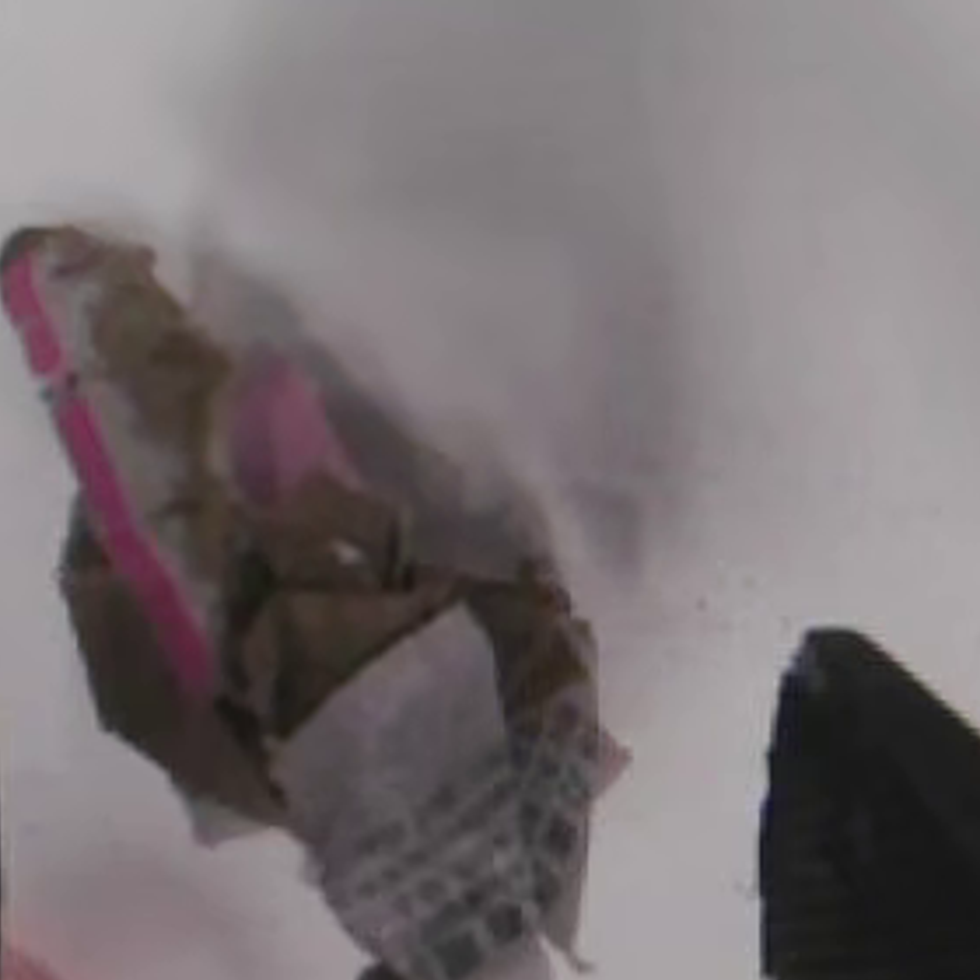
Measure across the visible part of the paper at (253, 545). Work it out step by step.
True span ≈ 6.3 cm
Endpoints: (1, 254), (579, 920)
Apparent span = √((579 - 1)² + (920 - 254)²) = 882 px
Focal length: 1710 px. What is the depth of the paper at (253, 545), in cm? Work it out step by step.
Depth = focal length × true span / apparent span = 1710 × 6.3 / 882 = 12.2 cm
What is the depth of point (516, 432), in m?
0.138
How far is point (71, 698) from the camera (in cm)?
14.5
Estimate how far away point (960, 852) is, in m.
0.088
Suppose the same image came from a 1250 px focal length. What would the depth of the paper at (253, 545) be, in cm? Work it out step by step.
Depth = focal length × true span / apparent span = 1250 × 6.3 / 882 = 8.9 cm
